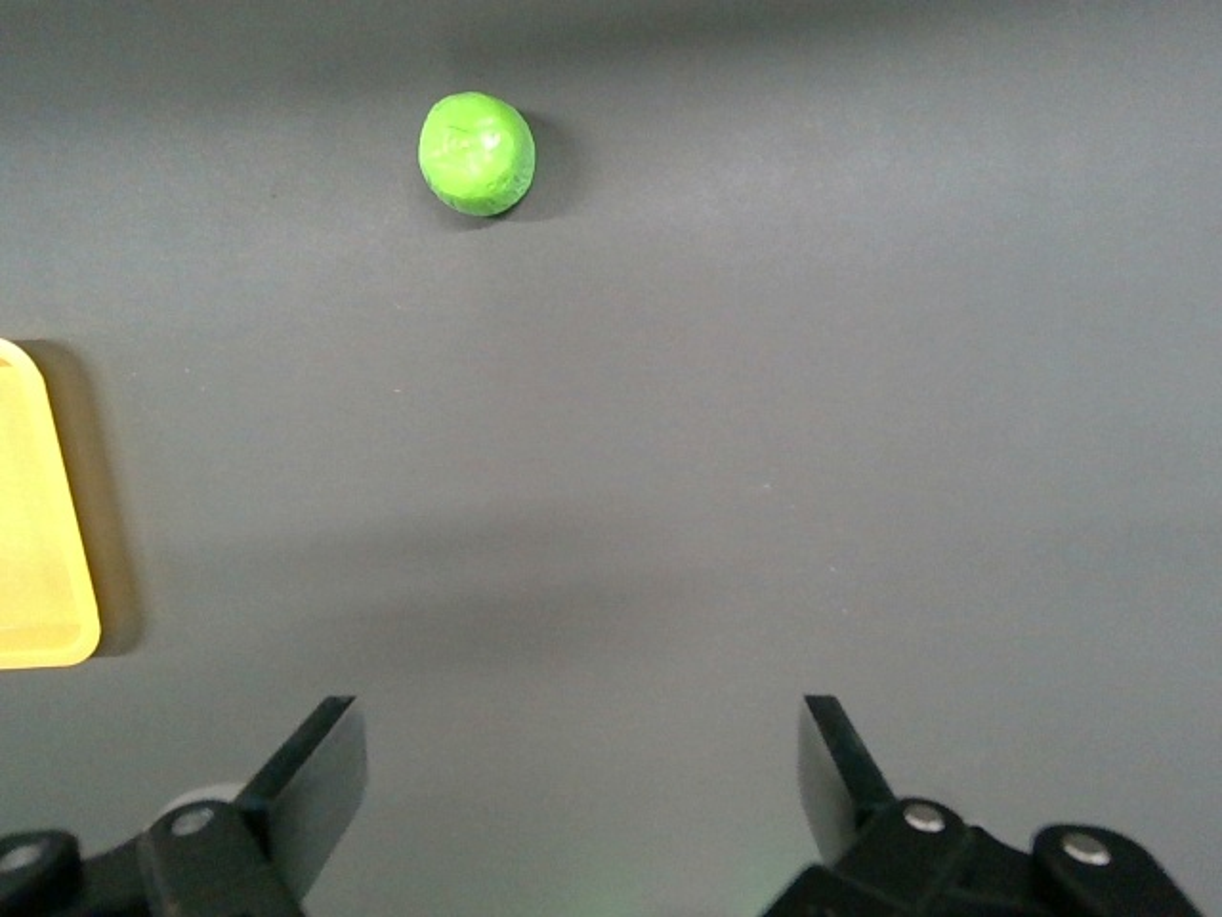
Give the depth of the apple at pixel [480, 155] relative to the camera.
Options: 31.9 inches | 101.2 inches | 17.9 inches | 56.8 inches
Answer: 17.9 inches
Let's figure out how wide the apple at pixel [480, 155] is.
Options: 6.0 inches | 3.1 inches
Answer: 3.1 inches
